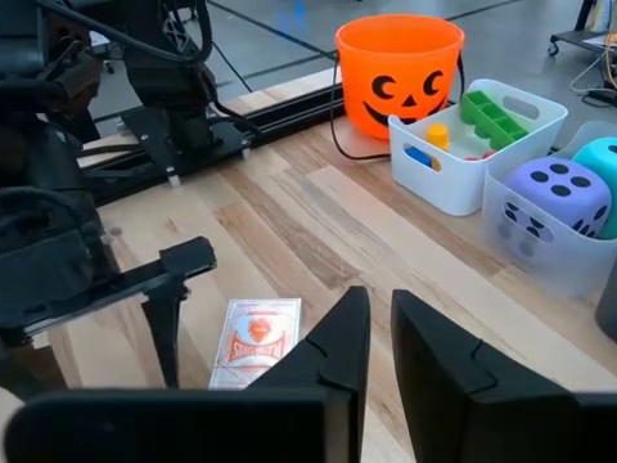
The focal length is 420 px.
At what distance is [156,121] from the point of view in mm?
653

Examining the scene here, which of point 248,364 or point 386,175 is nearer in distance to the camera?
point 248,364

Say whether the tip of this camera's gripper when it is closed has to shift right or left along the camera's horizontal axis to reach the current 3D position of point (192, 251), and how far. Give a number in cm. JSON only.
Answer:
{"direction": "left", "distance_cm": 9.6}

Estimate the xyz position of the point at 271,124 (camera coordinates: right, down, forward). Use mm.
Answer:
(-55, -164, 647)

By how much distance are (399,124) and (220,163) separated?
257 mm

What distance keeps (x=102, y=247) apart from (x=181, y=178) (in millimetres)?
318

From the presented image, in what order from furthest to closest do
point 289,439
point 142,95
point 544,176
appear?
point 142,95
point 544,176
point 289,439

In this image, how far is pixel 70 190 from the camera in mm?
283

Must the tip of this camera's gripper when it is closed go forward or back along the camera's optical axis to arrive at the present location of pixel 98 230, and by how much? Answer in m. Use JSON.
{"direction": "forward", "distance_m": 0.162}

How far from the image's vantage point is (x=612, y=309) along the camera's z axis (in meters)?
0.327

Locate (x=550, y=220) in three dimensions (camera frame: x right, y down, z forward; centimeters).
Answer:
(20.9, -0.9, 34.4)

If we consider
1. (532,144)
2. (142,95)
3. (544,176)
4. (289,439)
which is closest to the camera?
(289,439)

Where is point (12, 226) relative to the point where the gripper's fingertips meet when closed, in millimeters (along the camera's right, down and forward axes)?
(-191, -21, 149)

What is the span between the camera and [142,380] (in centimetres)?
35.6

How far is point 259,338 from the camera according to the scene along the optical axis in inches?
13.87

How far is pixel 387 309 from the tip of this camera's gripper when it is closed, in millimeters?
290

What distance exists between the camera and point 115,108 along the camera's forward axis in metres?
2.834

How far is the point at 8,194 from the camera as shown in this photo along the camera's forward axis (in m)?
0.249

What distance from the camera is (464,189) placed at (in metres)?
0.444

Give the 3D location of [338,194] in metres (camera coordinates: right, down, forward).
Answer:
(0.039, -0.046, 0.526)

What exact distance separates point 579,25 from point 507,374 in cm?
389.9

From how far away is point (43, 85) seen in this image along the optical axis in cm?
26.2

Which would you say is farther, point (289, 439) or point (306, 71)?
point (306, 71)

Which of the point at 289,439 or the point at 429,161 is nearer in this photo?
the point at 289,439

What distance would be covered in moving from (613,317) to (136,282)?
0.373 metres

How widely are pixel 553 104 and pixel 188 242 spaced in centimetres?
46.3

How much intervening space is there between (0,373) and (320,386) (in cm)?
27.8
